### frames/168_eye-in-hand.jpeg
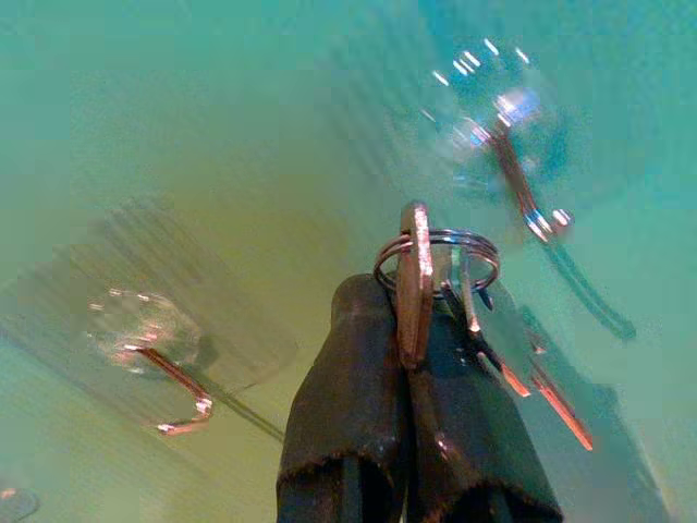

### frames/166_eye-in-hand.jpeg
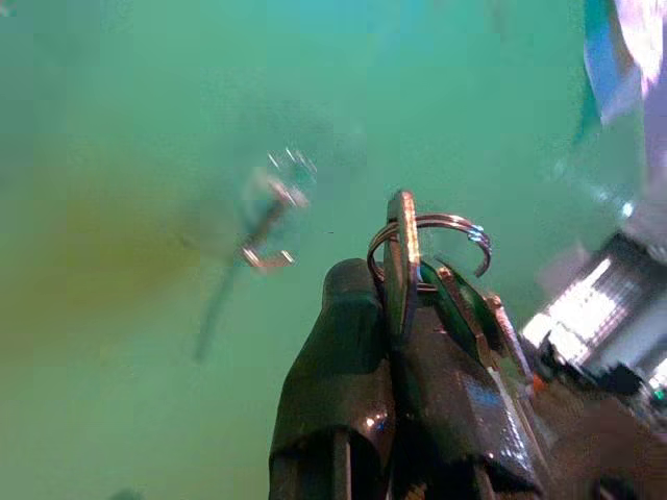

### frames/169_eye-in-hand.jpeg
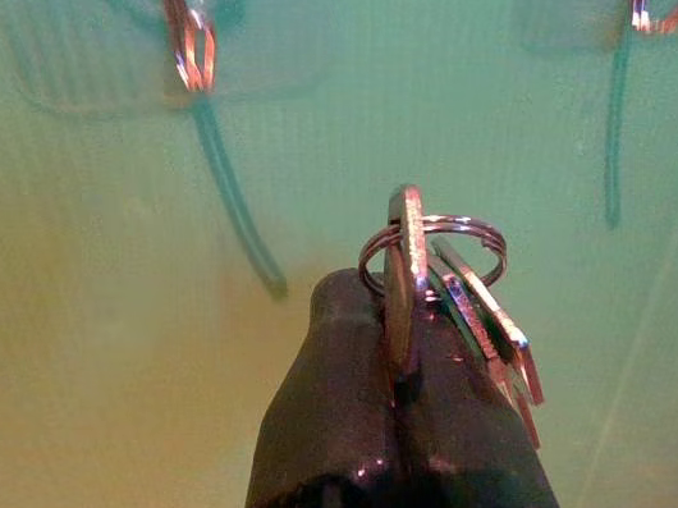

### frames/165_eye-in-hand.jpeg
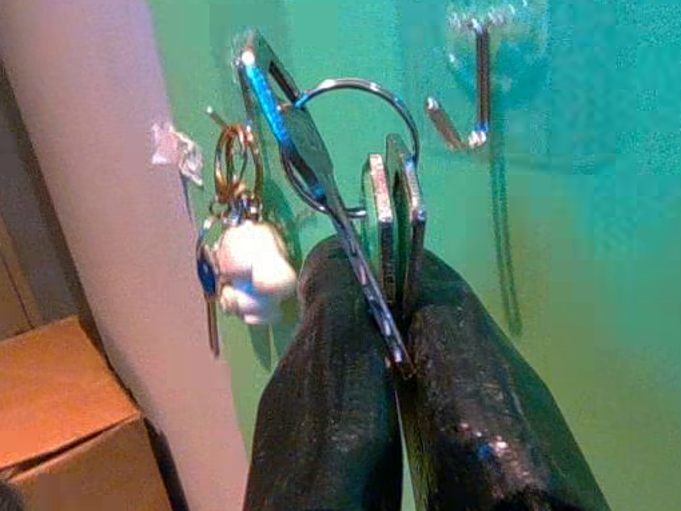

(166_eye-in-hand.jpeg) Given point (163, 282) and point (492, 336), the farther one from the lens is point (163, 282).
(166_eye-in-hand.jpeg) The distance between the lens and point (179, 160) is 11.0 centimetres.
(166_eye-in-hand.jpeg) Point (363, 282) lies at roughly 8.6 centimetres from the camera.
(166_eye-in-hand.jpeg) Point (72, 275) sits 11.0 centimetres from the camera.
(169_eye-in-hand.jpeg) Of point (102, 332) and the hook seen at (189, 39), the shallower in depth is the hook seen at (189, 39).
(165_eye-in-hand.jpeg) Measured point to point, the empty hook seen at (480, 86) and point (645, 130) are 3.7 centimetres apart.
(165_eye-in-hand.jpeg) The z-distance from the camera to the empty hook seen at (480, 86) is 11.9 centimetres.
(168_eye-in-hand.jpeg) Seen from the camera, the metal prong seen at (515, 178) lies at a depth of 9.1 centimetres.
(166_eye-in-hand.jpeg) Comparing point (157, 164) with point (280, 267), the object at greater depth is point (280, 267).
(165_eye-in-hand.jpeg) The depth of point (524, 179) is 11.8 centimetres.
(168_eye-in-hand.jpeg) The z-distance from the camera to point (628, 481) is 15.3 centimetres.
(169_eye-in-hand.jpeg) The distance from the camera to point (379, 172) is 11.9 centimetres.
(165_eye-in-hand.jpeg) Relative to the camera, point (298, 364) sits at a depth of 6.7 centimetres.
